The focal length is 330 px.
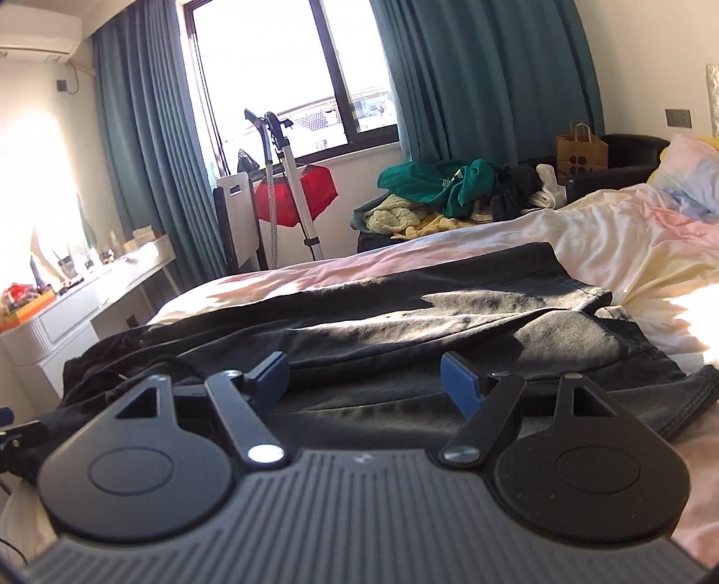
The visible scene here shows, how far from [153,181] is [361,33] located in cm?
156.9

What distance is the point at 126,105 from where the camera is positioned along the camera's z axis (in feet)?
5.140

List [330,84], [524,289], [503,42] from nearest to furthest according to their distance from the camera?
[524,289] < [503,42] < [330,84]

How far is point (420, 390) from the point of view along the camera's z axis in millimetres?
336

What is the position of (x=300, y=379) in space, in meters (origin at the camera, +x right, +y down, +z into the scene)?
(-0.080, 0.122, 0.392)

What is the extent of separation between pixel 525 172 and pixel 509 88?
0.628 metres

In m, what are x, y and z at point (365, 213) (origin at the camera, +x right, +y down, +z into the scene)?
(-0.005, -0.322, 1.631)

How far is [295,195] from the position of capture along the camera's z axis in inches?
49.66

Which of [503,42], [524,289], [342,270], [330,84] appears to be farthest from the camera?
[330,84]

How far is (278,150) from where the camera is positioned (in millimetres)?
1236

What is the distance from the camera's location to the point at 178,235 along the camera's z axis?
185.7 cm

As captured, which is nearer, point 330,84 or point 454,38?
point 454,38

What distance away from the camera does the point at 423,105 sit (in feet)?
5.098

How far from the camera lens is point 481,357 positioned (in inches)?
14.45

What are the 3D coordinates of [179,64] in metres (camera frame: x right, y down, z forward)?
(-1.115, -1.290, 1.474)

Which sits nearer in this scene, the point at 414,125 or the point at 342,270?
the point at 342,270

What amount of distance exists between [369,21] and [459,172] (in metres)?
1.134

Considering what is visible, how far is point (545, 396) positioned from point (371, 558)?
63mm

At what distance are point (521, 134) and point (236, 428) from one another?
77.25 inches

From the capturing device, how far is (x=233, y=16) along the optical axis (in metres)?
1.590

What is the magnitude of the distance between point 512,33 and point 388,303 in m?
1.821

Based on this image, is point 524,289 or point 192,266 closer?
point 524,289

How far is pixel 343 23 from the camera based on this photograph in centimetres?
158.1
